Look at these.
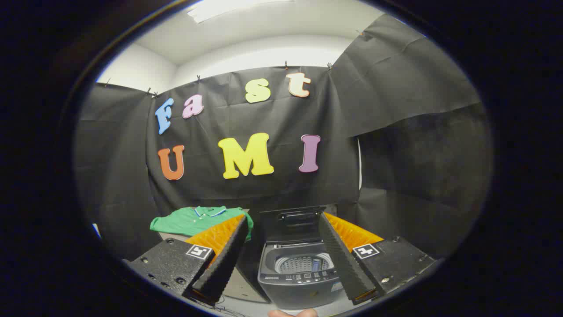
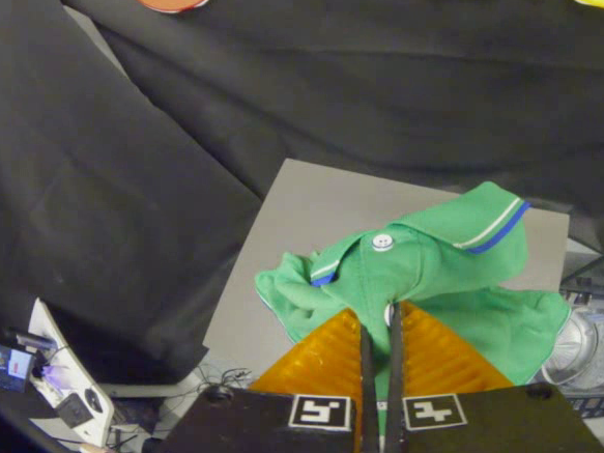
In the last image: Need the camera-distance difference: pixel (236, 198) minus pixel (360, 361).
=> 44.0 inches
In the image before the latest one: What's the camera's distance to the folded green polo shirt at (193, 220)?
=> 17.1 inches
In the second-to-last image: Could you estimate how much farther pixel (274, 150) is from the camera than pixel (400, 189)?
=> 15.1 inches
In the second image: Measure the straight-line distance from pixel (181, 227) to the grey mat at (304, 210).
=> 32.1 inches
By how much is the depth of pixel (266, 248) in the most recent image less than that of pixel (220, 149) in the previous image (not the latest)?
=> 19.7 inches
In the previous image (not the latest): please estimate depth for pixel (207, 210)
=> 22.1 inches
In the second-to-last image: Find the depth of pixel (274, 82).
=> 36.1 inches
